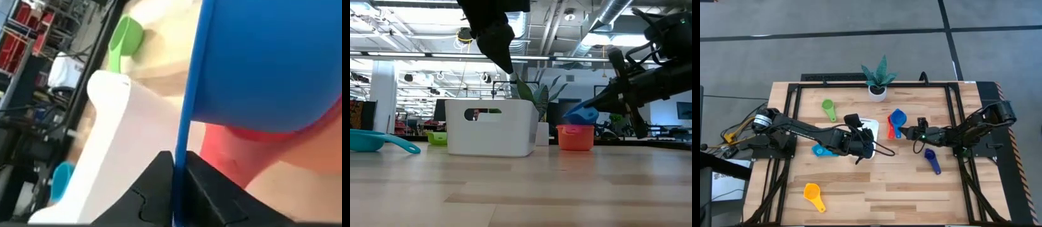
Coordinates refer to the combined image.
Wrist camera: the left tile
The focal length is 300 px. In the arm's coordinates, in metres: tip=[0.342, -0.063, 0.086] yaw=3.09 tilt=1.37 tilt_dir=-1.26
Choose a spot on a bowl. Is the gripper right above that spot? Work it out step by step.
Bowl: at (282, 29)
Spot straight below the gripper: (336, 222)
Gap right in the picture ≈ 0.057 m, after correcting for the viewing angle (in raw pixels, the point is left of the landing spot)
Gap up in the picture ≈ 0.008 m
Picture right, in the arm's axes = (cos(yaw), sin(yaw)) = (cos(3.09), sin(3.09)) = (-0.999, 0.052)
Picture up, in the arm's axes = (-sin(yaw), cos(yaw)) = (-0.052, -0.999)
Move = gap right × picture right + gap up × picture up = 0.057 × (-0.999, 0.052) + 0.008 × (-0.052, -0.999) = (-0.057, -0.005) m
Goal = tip + move = (0.342, -0.063) + (-0.057, -0.005) = (0.285, -0.068) m
Distance to move = √((-0.057)² + (-0.005)²) = 0.057 m
Lined up (within 0.02 m)? 0.057 ≥ 0.02, so no
